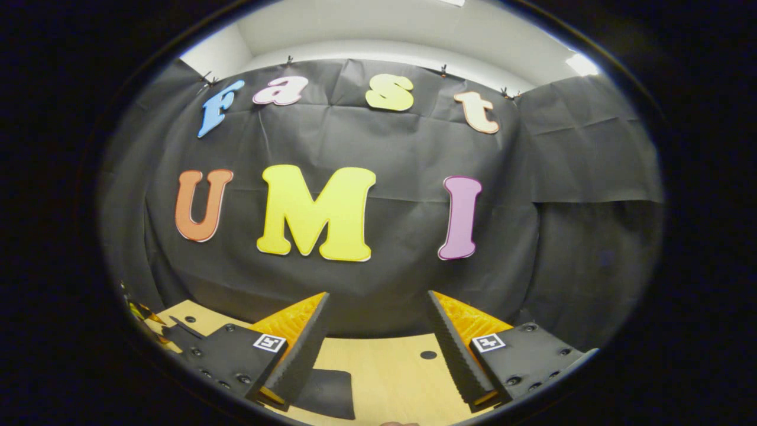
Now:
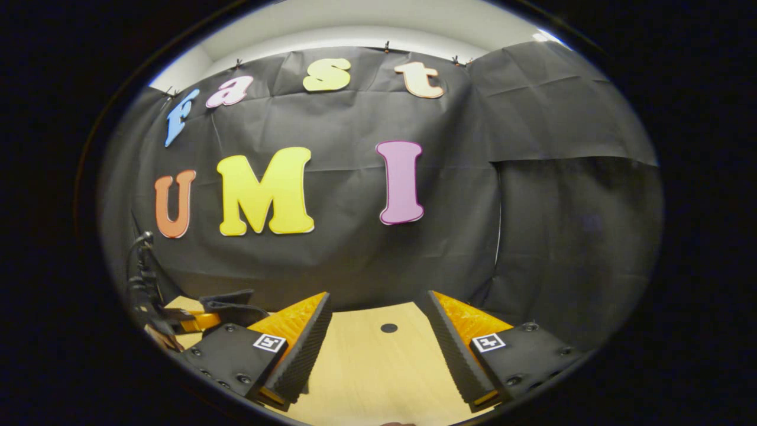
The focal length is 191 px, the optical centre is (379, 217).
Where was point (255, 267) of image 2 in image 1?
[294, 291]
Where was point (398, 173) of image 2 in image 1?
[460, 210]
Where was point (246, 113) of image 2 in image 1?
[302, 119]
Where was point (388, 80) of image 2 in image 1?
[448, 109]
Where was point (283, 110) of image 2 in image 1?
[343, 124]
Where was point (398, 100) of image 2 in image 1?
[459, 132]
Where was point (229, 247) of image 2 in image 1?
[264, 263]
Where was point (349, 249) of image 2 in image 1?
[402, 281]
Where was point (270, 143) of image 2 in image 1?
[329, 158]
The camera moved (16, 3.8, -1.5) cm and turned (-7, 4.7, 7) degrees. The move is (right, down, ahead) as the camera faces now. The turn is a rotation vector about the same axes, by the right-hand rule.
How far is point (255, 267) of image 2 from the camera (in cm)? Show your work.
Match in image 1: (294, 291)
Lens distortion: too large to triangulate
Depth ≈ 57.4 cm
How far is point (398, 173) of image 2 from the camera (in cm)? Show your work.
Match in image 1: (460, 210)
Lens distortion: too large to triangulate
Depth ≈ 71.6 cm
